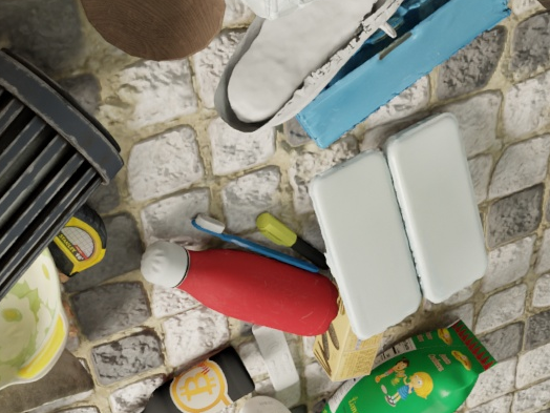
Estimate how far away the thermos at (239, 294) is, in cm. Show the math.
Opposite edges: (143, 254), (336, 314)
Physical size parallel to the image plane ≈ 21.4 cm
Size in pixels = √((336 − 143)² + (314 − 254)²) = 202 px
Focal length ≈ 960 px
Depth = focal length × physical size ÷ size in pixels = 960 × 21.4 ÷ 202 = 101.7 cm
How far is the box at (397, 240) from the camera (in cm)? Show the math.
Opposite edges: (389, 138), (448, 299)
Physical size parallel to the image plane ≈ 18.3 cm
Size in pixels = √((448 − 389)² + (299 − 138)²) = 171 px
Depth = focal length × physical size ÷ size in pixels = 960 × 18.3 ÷ 171 = 102.7 cm
